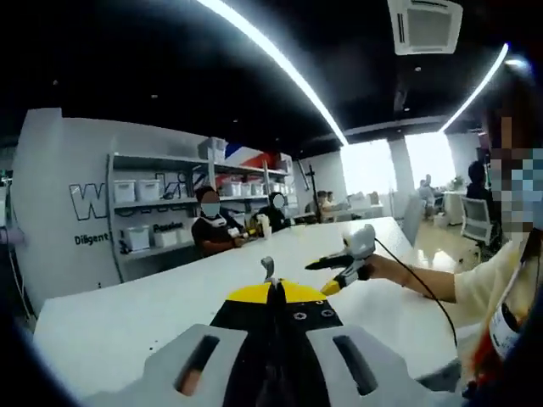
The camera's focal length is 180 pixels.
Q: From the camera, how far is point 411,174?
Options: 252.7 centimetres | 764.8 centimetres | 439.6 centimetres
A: 439.6 centimetres
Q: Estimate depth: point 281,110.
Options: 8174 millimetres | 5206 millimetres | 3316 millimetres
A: 3316 millimetres
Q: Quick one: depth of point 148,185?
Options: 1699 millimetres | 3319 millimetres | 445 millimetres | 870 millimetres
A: 1699 millimetres
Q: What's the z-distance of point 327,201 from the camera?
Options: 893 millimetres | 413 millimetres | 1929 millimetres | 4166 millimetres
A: 4166 millimetres
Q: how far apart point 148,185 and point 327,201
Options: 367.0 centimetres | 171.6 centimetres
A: 367.0 centimetres
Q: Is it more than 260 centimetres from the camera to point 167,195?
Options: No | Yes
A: No
